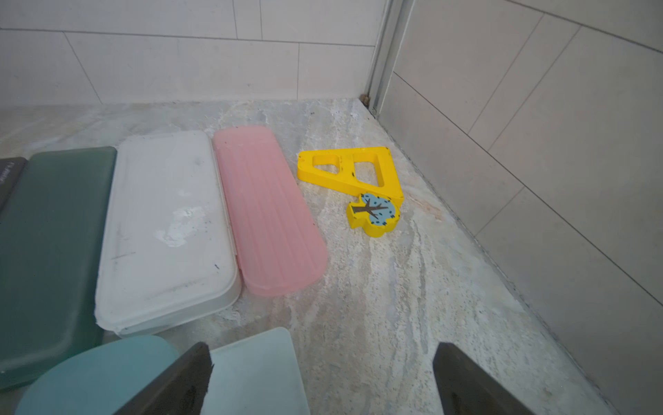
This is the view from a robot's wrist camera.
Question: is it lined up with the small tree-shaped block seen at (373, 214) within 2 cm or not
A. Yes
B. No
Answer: B.

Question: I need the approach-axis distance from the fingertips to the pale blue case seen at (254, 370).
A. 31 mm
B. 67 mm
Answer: A.

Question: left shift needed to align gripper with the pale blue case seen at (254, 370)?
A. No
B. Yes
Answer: B.

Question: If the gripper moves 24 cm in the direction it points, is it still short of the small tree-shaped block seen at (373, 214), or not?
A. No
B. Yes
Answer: A.

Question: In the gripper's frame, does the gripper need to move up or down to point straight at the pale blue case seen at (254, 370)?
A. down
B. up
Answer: A.

